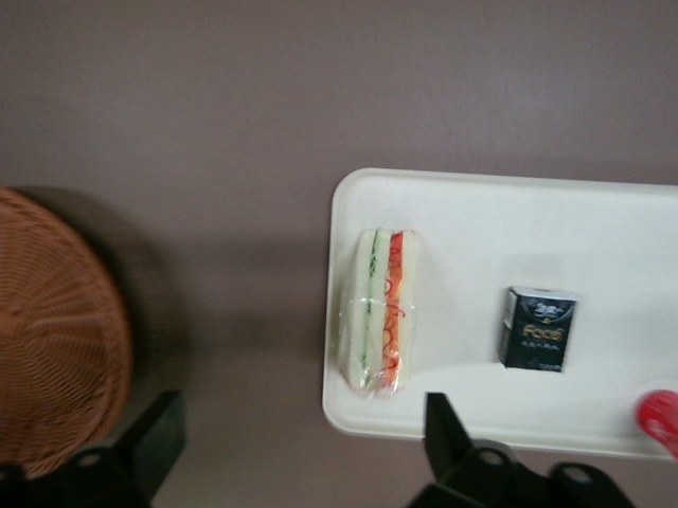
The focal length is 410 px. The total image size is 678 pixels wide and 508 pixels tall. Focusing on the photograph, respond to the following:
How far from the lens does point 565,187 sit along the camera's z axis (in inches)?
14.43

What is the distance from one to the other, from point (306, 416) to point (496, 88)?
36.6 centimetres

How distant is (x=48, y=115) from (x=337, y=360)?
1.181 feet

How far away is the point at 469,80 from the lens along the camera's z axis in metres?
0.353

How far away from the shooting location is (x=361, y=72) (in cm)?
35.7

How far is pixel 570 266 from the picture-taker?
381 millimetres

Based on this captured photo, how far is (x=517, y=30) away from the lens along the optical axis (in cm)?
34.3

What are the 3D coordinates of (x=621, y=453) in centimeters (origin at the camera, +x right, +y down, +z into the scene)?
(28.6, 19.9, 41.8)

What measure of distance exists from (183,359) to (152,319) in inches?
2.08

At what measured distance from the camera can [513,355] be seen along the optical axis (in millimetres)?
377

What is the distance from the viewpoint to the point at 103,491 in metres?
0.084

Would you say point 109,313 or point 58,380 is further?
point 58,380

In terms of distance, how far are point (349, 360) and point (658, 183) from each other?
1.041 feet

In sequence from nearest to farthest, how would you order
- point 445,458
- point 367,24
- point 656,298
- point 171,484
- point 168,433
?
1. point 445,458
2. point 168,433
3. point 367,24
4. point 656,298
5. point 171,484

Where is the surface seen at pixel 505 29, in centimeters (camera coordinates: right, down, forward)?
(13.8, -19.4, 34.3)

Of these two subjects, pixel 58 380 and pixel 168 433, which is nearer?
pixel 168 433

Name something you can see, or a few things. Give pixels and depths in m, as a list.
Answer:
- sandwich (381, 310): 0.361 m

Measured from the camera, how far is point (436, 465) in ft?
0.326
